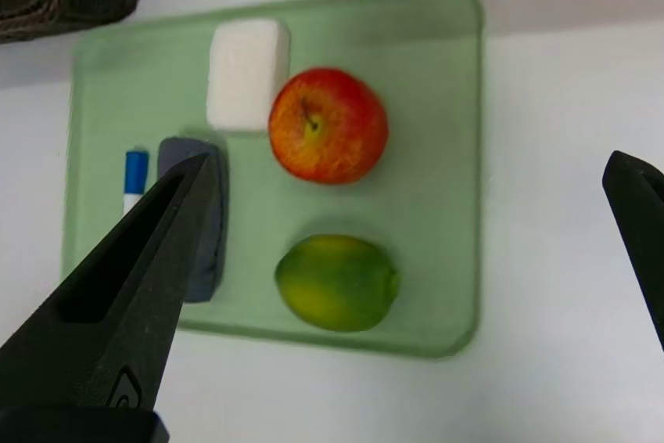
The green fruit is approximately 8 centimeters in width.
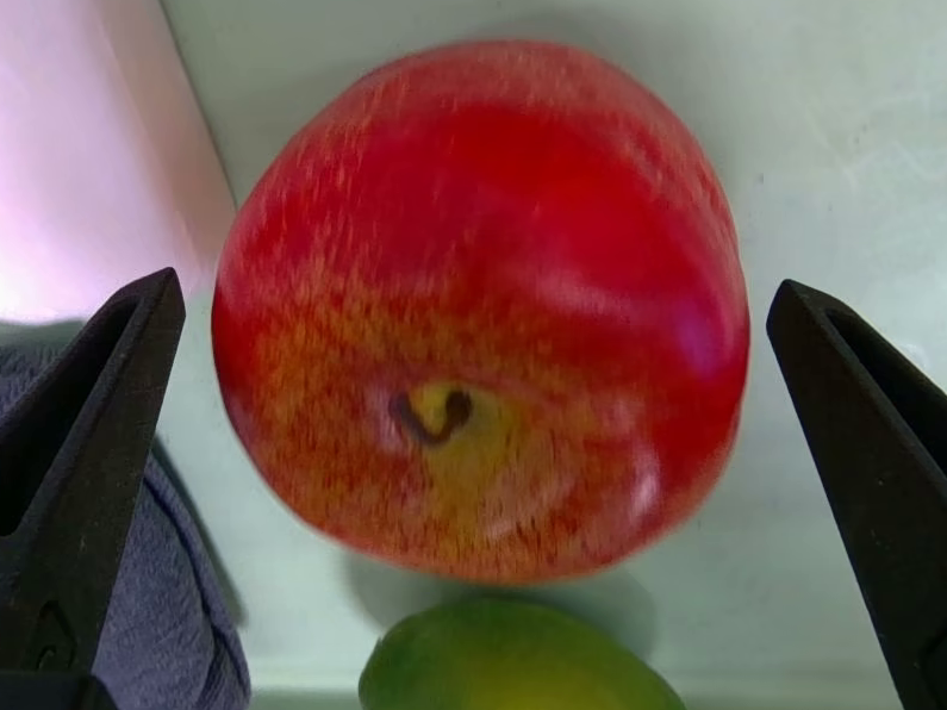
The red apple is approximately 7 centimeters in width.
